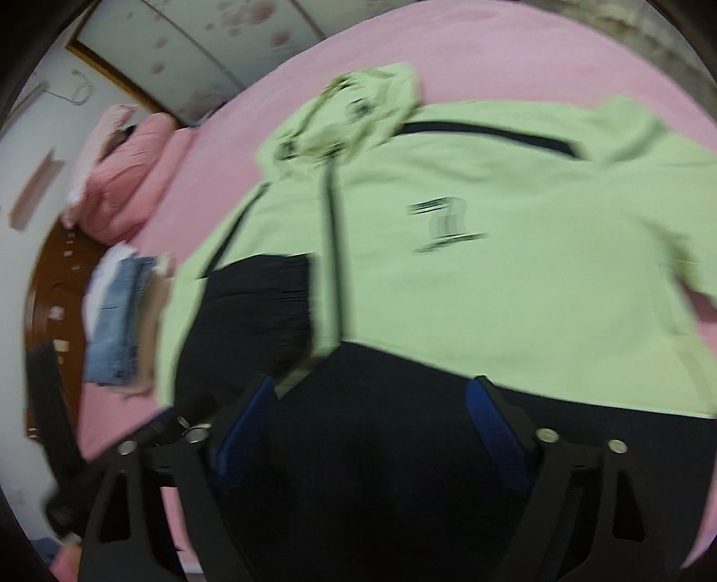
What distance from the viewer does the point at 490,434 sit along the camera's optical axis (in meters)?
0.086

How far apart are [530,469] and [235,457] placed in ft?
0.292

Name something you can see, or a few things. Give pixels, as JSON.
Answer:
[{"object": "pink bed", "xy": [514, 54]}]

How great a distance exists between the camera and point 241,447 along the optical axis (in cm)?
7.6

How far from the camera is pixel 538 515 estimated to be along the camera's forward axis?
3.9 cm

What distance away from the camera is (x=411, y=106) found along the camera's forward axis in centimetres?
28.7

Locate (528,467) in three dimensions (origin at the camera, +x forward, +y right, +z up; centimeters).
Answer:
(6.0, 4.9, -4.6)

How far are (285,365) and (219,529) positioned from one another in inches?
7.41

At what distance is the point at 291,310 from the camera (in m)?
0.246

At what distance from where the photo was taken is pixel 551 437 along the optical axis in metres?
0.064

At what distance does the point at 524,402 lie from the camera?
0.442 ft

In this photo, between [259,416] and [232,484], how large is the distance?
0.104 feet

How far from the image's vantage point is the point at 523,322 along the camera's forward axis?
0.162 m

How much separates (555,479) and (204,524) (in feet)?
0.280

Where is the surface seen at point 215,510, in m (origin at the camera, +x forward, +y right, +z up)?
(0.044, -0.033, -0.045)
